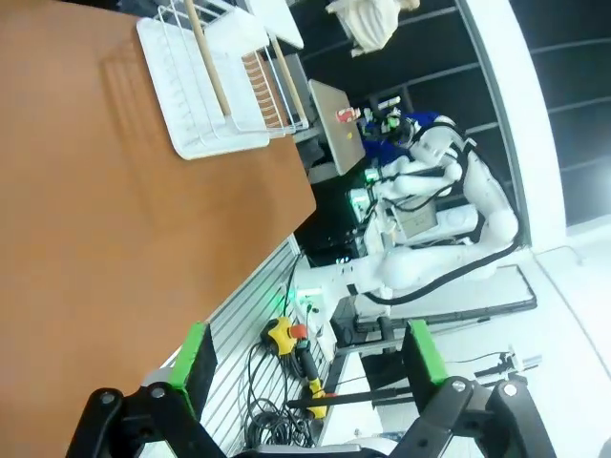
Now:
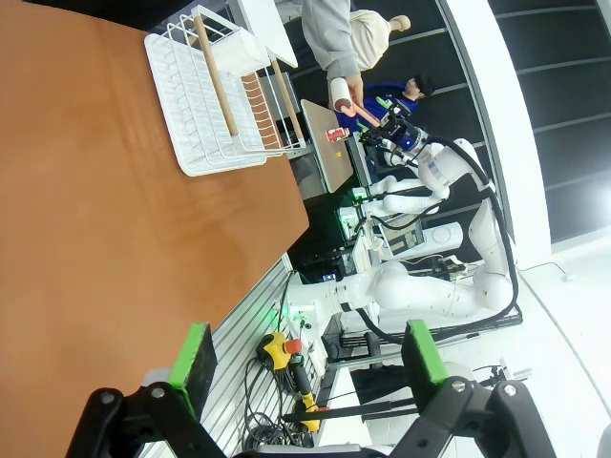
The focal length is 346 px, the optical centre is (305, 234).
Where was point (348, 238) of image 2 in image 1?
[360, 220]
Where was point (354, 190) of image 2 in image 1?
[366, 171]
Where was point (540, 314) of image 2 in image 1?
[555, 299]
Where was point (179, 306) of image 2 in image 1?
[174, 292]
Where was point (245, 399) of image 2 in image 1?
[249, 385]
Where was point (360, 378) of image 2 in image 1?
[373, 363]
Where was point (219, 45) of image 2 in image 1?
[213, 26]
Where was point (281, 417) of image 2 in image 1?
[286, 403]
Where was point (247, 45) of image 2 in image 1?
[243, 24]
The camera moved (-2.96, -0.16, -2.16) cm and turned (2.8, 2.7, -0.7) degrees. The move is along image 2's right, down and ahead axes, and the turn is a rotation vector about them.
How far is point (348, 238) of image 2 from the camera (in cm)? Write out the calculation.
Same point in image 1: (360, 220)
Lens distortion: small
Without the rotation = (360, 220) rotated by (-2.8, -2.7, 0.7) degrees = (343, 238)
Disparity in x = 343 − 348 = -5 px, too small to triangulate
Estimated depth ≈ 210.5 cm
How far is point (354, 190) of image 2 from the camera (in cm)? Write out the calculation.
Same point in image 1: (366, 171)
Lens distortion: small
Without the rotation = (366, 171) rotated by (-2.8, -2.7, 0.7) degrees = (350, 189)
Disparity in x = 350 − 354 = -4 px, too small to triangulate
Estimated depth ≈ 229.1 cm
